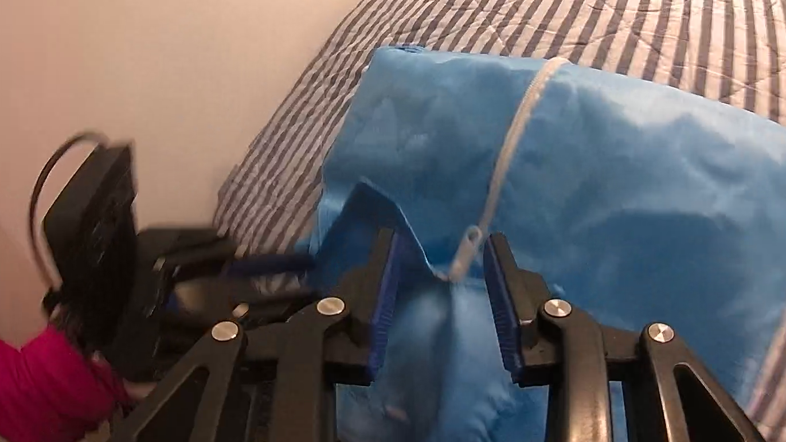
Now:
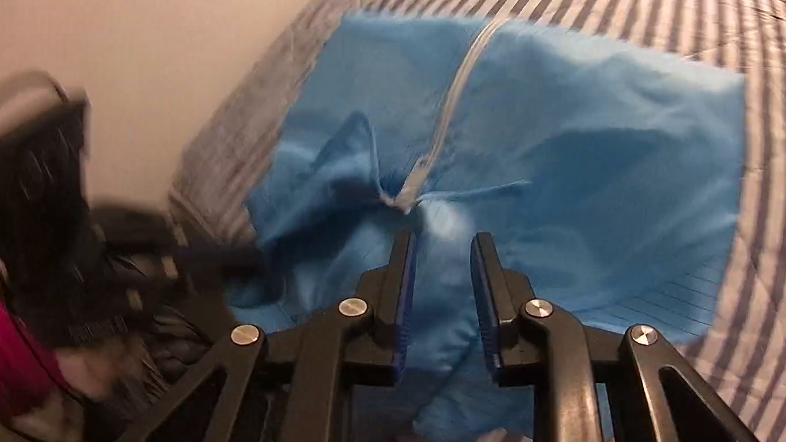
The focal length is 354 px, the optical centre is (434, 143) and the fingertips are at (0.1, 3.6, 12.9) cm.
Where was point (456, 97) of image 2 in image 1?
[507, 160]
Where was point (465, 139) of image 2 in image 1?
[518, 211]
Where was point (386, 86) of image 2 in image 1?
[429, 141]
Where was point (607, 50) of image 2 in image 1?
[671, 107]
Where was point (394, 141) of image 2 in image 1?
[442, 209]
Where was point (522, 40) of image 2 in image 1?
[579, 94]
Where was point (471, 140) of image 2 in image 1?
[525, 212]
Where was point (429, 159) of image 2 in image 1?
[479, 231]
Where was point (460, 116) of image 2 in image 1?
[513, 183]
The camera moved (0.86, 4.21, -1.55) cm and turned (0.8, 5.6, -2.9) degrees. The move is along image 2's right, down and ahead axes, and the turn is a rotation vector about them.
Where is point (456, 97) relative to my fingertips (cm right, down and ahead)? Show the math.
In image 1: (507, 160)
Lens distortion: small
With the camera's turn undone = (507, 160) rotated by (-0.8, -5.6, 2.9) degrees = (471, 167)
Shift in y = 167 - 97 = 70 px
Pixels from centre = 167 - 143 = 24 px
Depth = (focal length * move down - pixels from centre * move ahead) / shift = (354 * 4.21 - 24 * (-1.55)) / 70 = (1490.34 - (-37.2)) / 70 = 1527.54 / 70 = 21.8 cm
Right of the camera = (x - centre x) * depth / focal length = (456 - 434) * 21.8 / 354 = 1.4 cm
Down from the camera = (y - centre y) * depth / focal length = (97 - 143) * 21.8 / 354 = -2.8 cm
From the fingertips = (right, down, depth) - fingertips = (1.4, -2.8, 21.8) - (0.1, 3.6, 12.9) = (1.3, -6.4, 8.9) cm
If I closed now, would that point be between the fingertips? no
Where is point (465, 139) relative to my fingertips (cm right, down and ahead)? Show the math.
In image 1: (518, 211)
Lens distortion: small
With the camera's turn undone = (518, 211) rotated by (-0.8, -5.6, 2.9) degrees = (479, 218)
Shift in y = 218 - 139 = 79 px
Pixels from centre = 218 - 143 = 75 px
Depth = (focal length * move down - pixels from centre * move ahead) / shift = (354 * 4.21 - 75 * (-1.55)) / 79 = (1490.34 - (-116.25)) / 79 = 1606.59 / 79 = 20.3 cm
Right of the camera = (x - centre x) * depth / focal length = (465 - 434) * 20.3 / 354 = 1.8 cm
Down from the camera = (y - centre y) * depth / focal length = (139 - 143) * 20.3 / 354 = -0.2 cm
From the fingertips = (right, down, depth) - fingertips = (1.8, -0.2, 20.3) - (0.1, 3.6, 12.9) = (1.7, -3.8, 7.4) cm
If I closed now, would that point be between the fingertips? no
